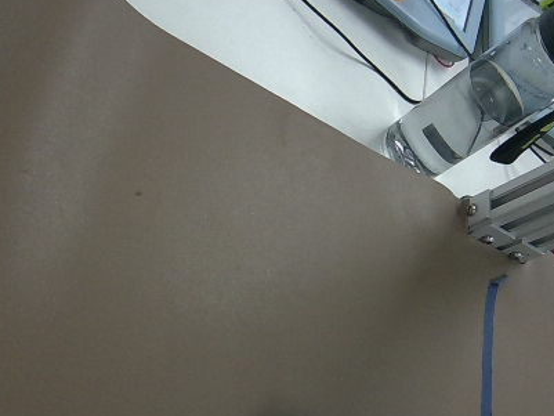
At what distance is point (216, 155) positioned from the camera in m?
0.399

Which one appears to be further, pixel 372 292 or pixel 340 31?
pixel 340 31

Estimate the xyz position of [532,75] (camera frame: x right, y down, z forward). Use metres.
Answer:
(0.205, -0.106, 0.522)

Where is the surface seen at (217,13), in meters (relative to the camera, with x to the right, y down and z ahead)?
(-0.054, -0.176, 0.593)

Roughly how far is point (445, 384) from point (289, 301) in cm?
13.1

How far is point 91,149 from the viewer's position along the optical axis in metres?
0.354

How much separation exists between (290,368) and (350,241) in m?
0.103

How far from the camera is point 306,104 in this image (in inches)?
24.00

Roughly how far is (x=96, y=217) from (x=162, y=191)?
0.143ft

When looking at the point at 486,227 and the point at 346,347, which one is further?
the point at 486,227

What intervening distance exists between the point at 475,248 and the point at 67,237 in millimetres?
313

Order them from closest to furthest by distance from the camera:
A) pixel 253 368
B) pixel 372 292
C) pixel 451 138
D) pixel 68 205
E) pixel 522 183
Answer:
pixel 68 205, pixel 253 368, pixel 372 292, pixel 522 183, pixel 451 138

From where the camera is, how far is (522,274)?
1.710ft

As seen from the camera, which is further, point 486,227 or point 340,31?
point 340,31

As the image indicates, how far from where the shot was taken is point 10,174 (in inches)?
12.76

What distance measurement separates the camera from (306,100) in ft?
2.008

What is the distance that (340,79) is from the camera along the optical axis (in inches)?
25.62

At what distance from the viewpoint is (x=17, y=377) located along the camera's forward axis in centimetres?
29.0

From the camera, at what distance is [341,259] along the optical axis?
422 mm

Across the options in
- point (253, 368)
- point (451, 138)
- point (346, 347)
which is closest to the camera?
point (253, 368)

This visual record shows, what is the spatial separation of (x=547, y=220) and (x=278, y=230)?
202 mm

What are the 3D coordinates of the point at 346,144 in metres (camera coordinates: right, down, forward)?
(0.050, -0.046, 0.465)

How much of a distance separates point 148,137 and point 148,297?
0.097m
